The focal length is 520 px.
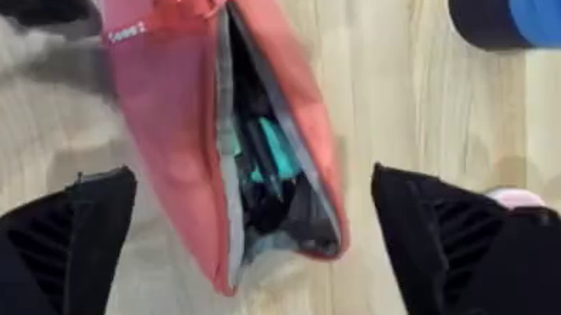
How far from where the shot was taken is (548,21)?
288 millimetres

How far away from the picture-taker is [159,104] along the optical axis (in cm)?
24.9

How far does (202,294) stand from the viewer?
1.134 feet

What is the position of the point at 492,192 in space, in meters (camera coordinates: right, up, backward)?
(0.155, -0.025, -0.392)

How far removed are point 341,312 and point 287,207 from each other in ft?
0.376

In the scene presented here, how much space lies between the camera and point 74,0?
0.199 metres

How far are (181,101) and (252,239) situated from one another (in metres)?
0.101

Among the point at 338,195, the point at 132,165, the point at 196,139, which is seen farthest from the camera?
the point at 132,165

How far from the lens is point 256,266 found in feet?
1.159

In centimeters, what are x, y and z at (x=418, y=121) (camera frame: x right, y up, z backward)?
(9.5, 2.5, -36.8)

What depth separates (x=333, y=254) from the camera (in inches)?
11.17

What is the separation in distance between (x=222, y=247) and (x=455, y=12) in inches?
8.86

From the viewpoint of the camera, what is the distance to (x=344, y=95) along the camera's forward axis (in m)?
0.347

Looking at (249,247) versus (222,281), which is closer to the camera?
(222,281)

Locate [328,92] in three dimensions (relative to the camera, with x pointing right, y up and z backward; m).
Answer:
(0.031, 0.043, -0.343)

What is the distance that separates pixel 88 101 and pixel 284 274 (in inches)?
6.84

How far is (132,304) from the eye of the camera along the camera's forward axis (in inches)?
13.09

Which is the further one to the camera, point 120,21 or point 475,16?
point 475,16

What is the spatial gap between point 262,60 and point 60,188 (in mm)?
155

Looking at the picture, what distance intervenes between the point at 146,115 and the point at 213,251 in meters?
0.075

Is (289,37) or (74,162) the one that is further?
(74,162)

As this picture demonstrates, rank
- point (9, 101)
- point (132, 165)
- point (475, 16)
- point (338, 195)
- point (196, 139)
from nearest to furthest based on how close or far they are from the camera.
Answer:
point (196, 139)
point (338, 195)
point (9, 101)
point (132, 165)
point (475, 16)

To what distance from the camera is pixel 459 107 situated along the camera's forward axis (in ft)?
1.232
